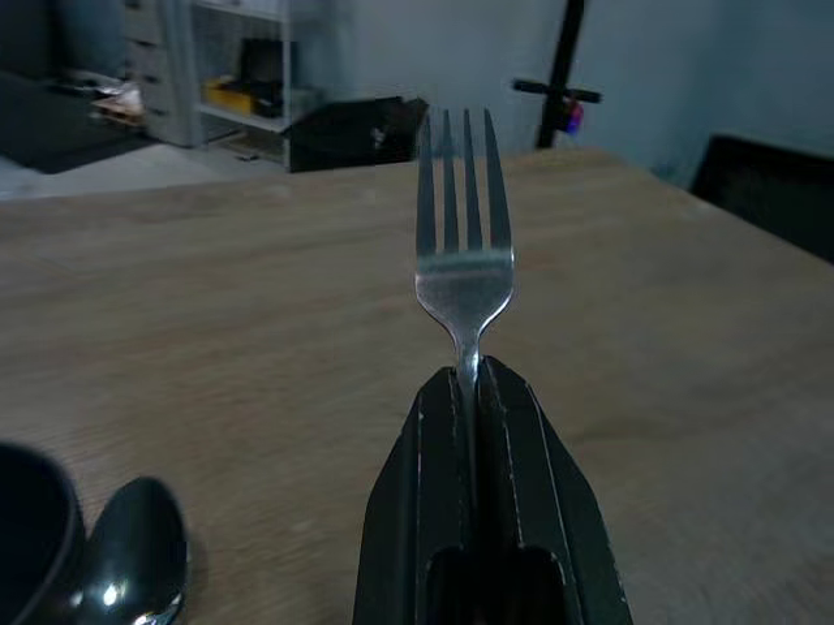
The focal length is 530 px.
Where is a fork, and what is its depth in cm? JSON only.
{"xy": [464, 285], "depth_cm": 12.2}
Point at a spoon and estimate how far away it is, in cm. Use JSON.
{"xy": [137, 550], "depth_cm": 19.6}
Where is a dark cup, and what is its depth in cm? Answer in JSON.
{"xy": [24, 478], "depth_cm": 18.0}
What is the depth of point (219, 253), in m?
0.411
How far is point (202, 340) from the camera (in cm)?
32.7
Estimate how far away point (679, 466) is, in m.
0.281
